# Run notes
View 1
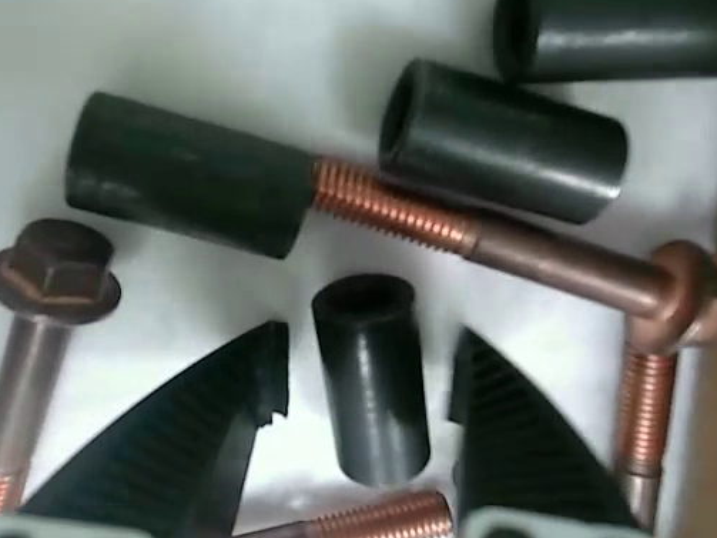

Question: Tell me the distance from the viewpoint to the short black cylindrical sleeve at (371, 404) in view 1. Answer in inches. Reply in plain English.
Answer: About 4.1 inches.

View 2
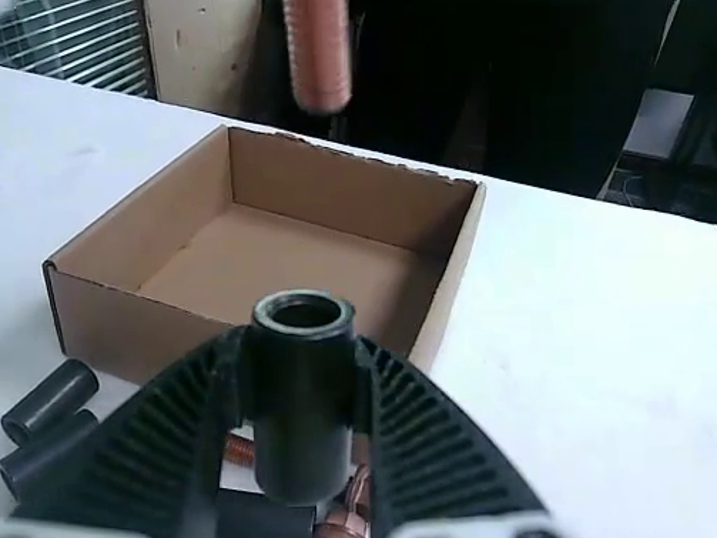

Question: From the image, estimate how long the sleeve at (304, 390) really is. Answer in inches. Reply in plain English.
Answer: It's 1.7 inches long.

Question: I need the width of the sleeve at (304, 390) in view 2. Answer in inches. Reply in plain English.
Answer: Somewhere near 0.8 inches.

